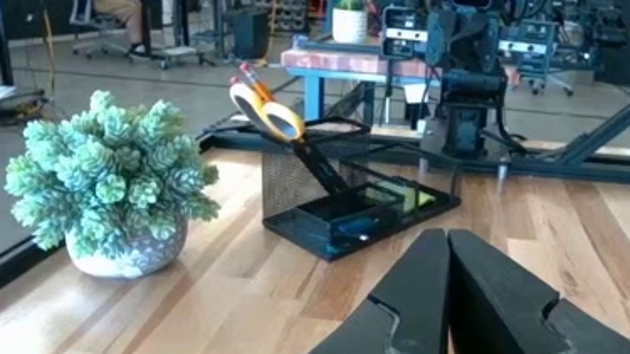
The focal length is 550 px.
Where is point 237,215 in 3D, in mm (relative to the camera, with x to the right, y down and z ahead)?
(-79, 41, 606)

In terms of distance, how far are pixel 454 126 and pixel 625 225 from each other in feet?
0.866

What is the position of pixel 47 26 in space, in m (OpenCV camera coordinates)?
(-1.898, -1.098, 4.253)

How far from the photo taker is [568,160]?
71.4 centimetres

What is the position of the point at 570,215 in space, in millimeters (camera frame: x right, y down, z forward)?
(297, 46, 598)

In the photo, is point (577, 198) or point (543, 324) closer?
point (543, 324)

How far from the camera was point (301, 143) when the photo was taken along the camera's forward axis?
517mm

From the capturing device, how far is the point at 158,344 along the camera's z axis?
0.404m

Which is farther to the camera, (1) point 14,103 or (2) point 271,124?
(1) point 14,103

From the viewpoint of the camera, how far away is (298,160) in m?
0.540

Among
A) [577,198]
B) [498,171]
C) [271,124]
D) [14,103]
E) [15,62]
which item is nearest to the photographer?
[271,124]

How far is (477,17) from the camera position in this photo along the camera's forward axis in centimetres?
61.7

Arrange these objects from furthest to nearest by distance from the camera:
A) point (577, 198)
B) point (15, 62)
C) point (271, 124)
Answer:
point (15, 62) > point (577, 198) > point (271, 124)

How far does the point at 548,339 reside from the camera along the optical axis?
60mm

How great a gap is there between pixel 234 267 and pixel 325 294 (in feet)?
0.304

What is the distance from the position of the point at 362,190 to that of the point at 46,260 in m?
0.294

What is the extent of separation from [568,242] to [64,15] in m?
4.749

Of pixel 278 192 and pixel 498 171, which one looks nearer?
pixel 278 192

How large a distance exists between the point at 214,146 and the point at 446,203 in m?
0.371

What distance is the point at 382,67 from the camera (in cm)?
185.2

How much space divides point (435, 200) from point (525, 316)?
22.27 inches

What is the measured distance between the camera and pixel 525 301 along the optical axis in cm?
7.0

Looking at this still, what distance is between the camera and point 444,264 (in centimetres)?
8.5
